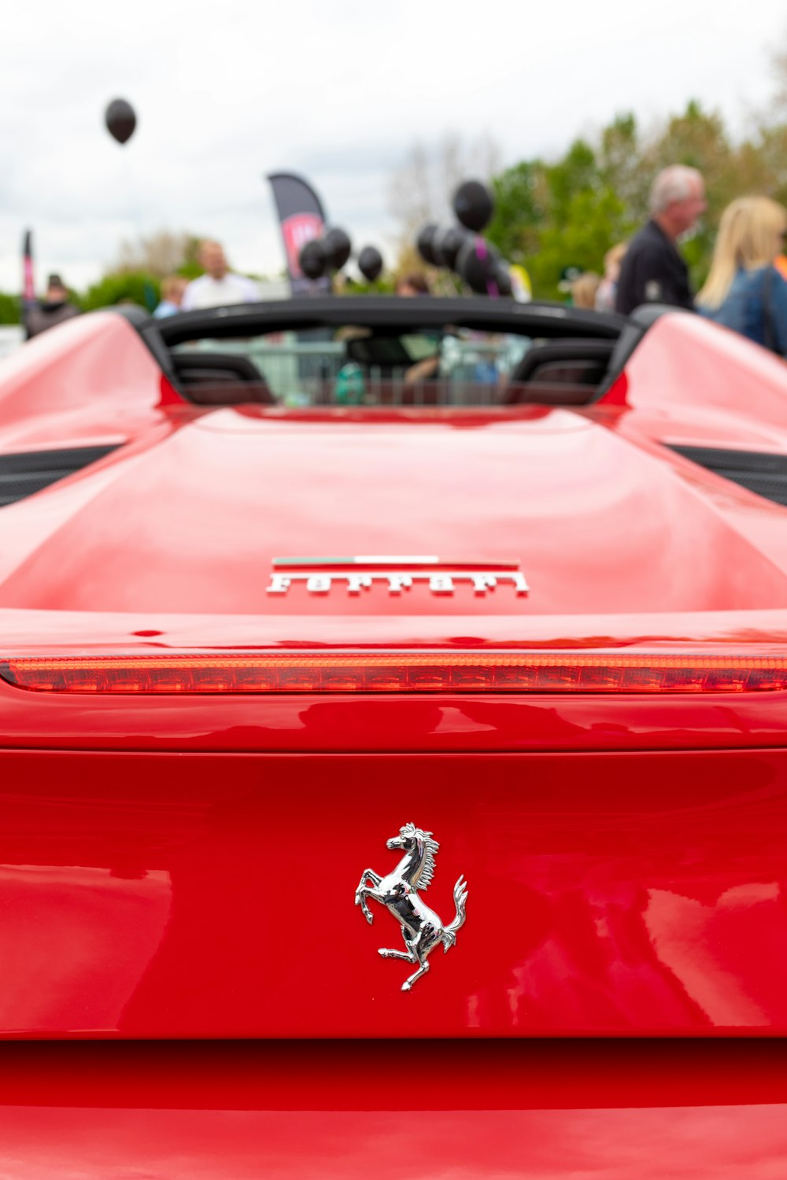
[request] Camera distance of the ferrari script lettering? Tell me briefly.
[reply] Depth: 1.31 m.
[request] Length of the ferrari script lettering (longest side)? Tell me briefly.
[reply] About 0.17 m, I think.
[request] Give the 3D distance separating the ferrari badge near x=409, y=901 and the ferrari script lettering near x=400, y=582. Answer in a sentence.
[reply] It comes to 0.21 m.
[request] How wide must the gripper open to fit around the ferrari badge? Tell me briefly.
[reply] 0.07 m, roughly.
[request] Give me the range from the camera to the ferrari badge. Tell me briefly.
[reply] Somewhere near 1.25 m.
